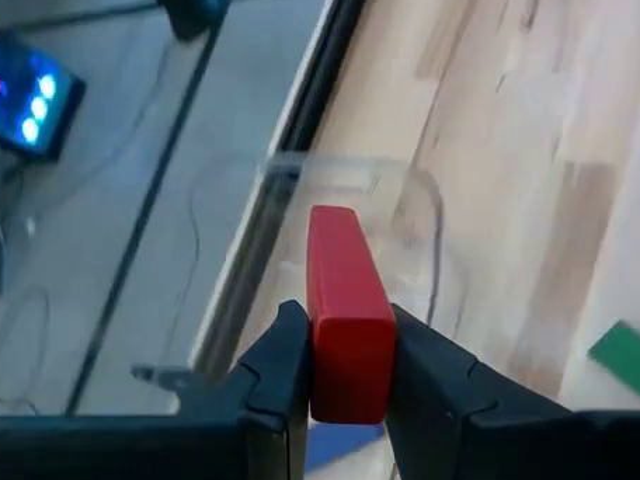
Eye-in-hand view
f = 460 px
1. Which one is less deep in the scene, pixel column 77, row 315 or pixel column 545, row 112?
pixel column 545, row 112
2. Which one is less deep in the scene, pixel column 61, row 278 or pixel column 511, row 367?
pixel column 511, row 367
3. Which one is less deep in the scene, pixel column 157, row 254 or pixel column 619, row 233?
pixel column 619, row 233
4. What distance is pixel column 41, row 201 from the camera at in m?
2.48 meters
